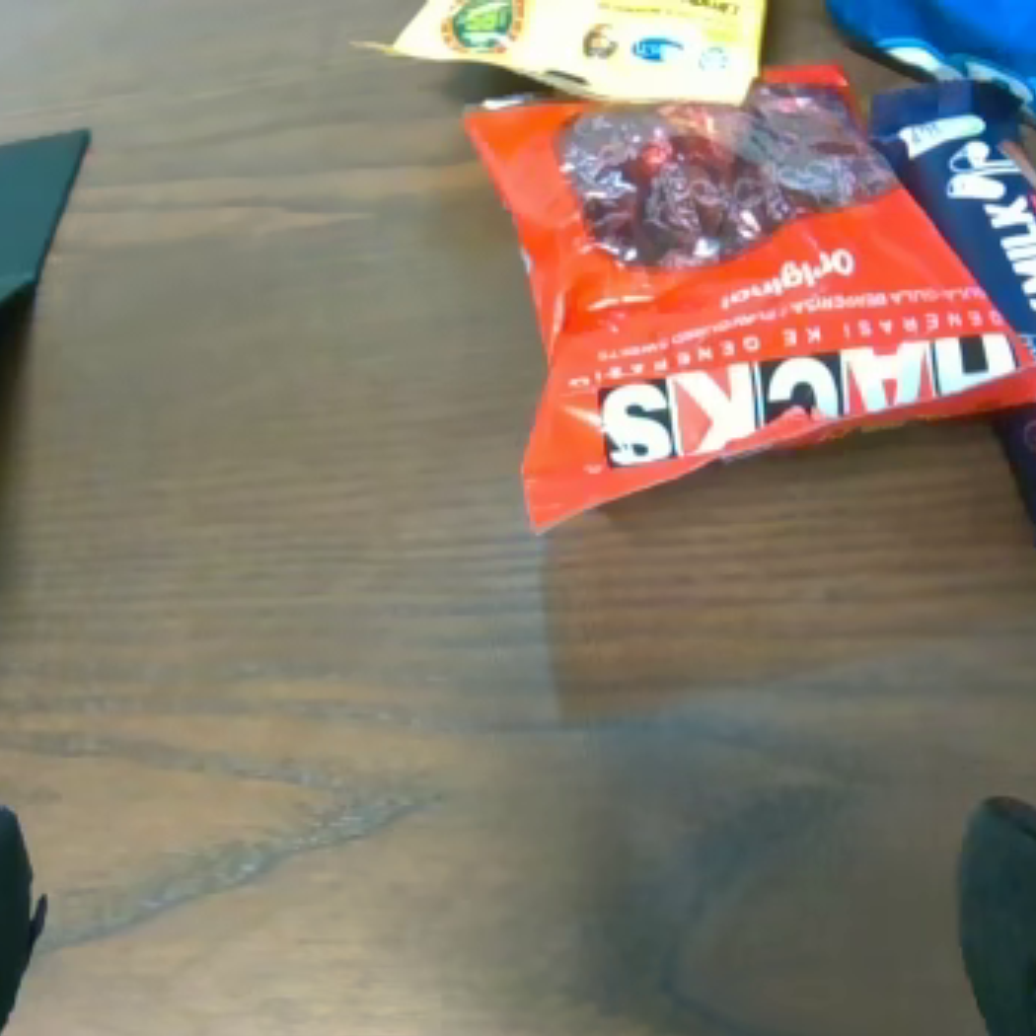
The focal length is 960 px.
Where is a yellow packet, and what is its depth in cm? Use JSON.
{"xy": [617, 48], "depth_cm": 26.5}
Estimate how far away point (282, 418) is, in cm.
25.8
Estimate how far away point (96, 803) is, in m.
0.21
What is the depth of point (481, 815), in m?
0.19
